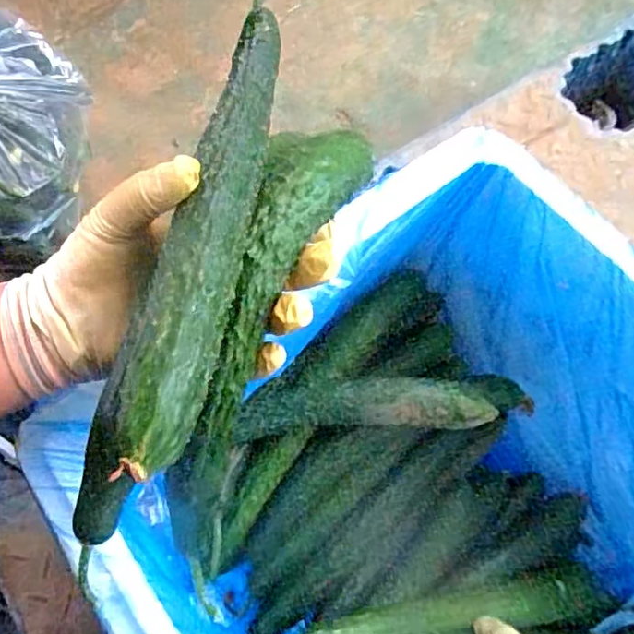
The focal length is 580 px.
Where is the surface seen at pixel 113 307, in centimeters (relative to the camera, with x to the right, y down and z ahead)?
(-10.0, -0.4, 26.4)

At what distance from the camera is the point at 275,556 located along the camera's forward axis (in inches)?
20.11

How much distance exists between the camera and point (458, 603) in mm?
517

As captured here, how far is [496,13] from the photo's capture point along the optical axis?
1.154 meters

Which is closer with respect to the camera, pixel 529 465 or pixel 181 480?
pixel 181 480

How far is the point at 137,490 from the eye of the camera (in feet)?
1.541

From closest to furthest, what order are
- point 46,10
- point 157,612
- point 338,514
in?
point 157,612
point 338,514
point 46,10

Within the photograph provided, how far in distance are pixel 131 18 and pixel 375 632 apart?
1013mm

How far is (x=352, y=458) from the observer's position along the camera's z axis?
0.527 meters

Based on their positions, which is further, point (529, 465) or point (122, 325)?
point (529, 465)

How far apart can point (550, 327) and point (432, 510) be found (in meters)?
0.197

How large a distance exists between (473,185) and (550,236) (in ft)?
0.205

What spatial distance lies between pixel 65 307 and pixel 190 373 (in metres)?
0.088

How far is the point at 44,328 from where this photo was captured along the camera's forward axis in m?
0.264

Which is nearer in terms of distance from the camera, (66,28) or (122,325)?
(122,325)

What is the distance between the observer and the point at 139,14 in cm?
98.8

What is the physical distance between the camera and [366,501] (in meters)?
0.542

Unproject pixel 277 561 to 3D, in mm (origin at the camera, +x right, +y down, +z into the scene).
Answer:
(-42, 207, 511)

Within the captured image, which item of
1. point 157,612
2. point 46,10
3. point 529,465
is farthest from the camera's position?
point 46,10

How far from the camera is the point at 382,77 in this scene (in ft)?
3.411

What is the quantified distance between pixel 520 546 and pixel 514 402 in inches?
6.34

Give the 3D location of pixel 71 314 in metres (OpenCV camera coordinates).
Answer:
(-0.121, -0.001, 0.263)

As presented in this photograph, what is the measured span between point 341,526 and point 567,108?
27.07 inches
